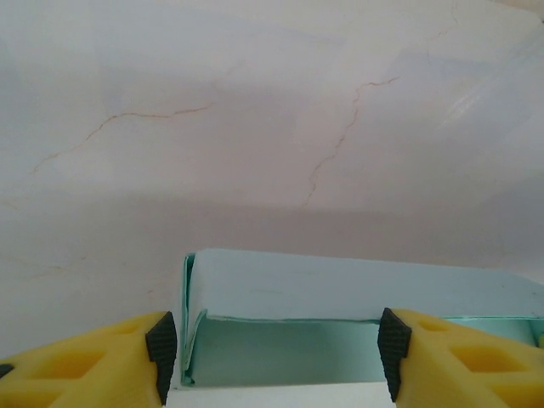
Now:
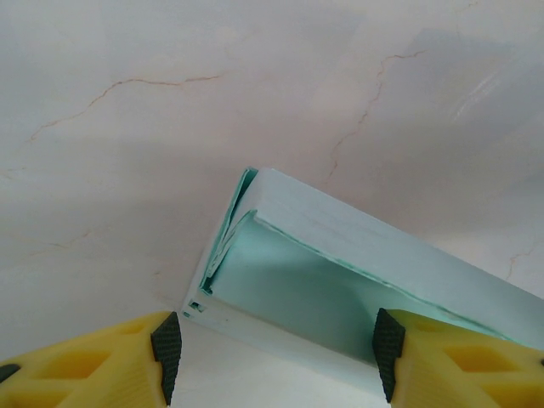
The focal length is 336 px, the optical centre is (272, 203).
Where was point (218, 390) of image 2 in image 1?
[206, 398]
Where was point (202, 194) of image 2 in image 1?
[190, 217]
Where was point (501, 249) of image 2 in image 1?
[470, 261]
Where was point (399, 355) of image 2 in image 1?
on the gripper
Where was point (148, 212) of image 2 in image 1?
[141, 236]
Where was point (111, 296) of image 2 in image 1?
[107, 313]
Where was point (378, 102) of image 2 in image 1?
[354, 127]
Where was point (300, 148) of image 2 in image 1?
[281, 172]
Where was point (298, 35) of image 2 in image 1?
[279, 67]
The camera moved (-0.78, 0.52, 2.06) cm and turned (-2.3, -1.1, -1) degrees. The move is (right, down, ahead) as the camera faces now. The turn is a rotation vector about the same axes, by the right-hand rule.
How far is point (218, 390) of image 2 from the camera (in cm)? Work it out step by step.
Match in image 1: (206, 398)
Lens distortion: small
With the camera's turn undone = (206, 398) rotated by (2.3, 1.1, 1) degrees = (211, 379)
Shift in y = 379 - 390 = -11 px
Pixels from centre = 379 - 203 = 176 px
Depth = (focal length × move down - pixels from centre × move ahead) / shift = (336 × 0.52 - 176 × 2.06) / (-11) = (174.72 - 362.56) / (-11) = -187.84 / (-11) = 17.1 cm
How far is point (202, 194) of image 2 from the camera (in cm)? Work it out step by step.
Match in image 1: (190, 217)
Lens distortion: small
With the camera's turn undone = (190, 217) rotated by (2.3, 1.1, 1) degrees = (197, 202)
Shift in y = 202 - 194 = 8 px, too small to triangulate
Estimated depth ≈ 20.5 cm
